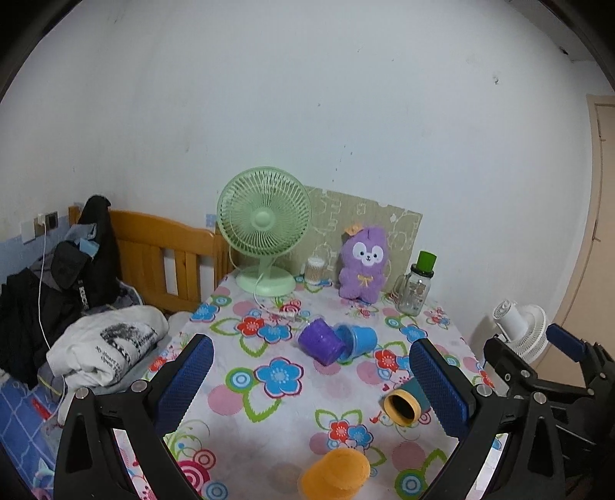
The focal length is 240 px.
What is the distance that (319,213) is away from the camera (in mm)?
707

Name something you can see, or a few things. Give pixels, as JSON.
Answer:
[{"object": "folded white garment", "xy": [110, 346]}, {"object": "orange cup", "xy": [334, 475]}]

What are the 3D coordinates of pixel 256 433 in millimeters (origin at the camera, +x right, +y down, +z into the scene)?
(-73, 230, 264)

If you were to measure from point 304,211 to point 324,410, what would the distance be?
1.330ft

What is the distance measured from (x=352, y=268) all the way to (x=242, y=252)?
0.31 metres

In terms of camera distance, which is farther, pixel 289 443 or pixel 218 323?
pixel 218 323

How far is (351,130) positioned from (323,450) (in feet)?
2.47

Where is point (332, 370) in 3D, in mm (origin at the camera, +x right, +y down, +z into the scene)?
(43, 191, 410)

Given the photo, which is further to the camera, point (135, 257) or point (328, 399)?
point (135, 257)

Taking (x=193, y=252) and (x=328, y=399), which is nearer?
(x=328, y=399)

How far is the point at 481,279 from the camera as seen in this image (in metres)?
0.75

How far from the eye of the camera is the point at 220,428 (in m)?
0.26

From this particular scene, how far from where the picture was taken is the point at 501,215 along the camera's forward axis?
0.65 metres

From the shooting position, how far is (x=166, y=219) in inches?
27.52

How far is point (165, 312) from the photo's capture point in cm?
82.1

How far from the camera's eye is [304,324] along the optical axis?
533 millimetres

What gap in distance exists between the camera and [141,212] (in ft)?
2.36

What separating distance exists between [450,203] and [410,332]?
0.44 m
